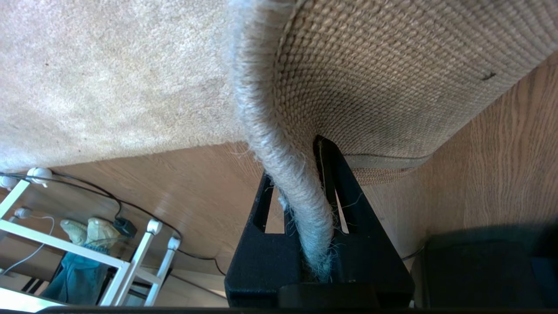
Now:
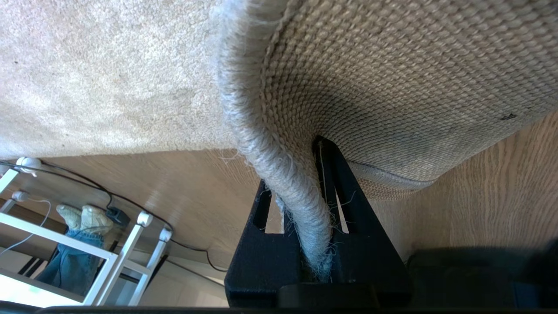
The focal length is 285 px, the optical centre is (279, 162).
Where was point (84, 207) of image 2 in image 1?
[90, 220]
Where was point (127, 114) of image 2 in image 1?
[152, 111]
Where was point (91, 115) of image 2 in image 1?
[114, 115]
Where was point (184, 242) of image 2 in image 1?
[191, 251]
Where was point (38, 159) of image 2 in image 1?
[49, 170]
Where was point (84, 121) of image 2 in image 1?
[106, 122]
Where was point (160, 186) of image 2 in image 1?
[174, 188]
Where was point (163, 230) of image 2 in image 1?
[171, 239]
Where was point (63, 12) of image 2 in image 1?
[104, 10]
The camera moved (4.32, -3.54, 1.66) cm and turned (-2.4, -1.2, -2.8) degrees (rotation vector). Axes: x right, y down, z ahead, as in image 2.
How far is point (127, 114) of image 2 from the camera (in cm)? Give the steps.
Same point in image 1: (152, 111)
Lens distortion: small
With the camera's turn undone = (152, 111) rotated by (2.4, 1.2, 2.8) degrees = (161, 93)
Shift in x = 161 - 127 = 34 px
Pixels from centre = 161 - 279 = -118 px
Depth = (focal length × move right - pixels from centre × move ahead) / shift = (285 × 4.32 - (-118) × 1.66) / 34 = (1231.2 - (-195.88)) / 34 = 1427.08 / 34 = 42.0 cm
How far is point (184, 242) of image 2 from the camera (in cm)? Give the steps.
Same point in image 1: (191, 251)
Lens distortion: small
With the camera's turn undone = (191, 251) rotated by (2.4, 1.2, 2.8) degrees = (195, 233)
Shift in x = 195 - 184 = 11 px
Pixels from centre = 195 - 279 = -84 px
Depth = (focal length × move right - pixels from centre × move ahead) / shift = (285 × 4.32 - (-84) × 1.66) / 11 = (1231.2 - (-139.44)) / 11 = 1370.64 / 11 = 124.6 cm
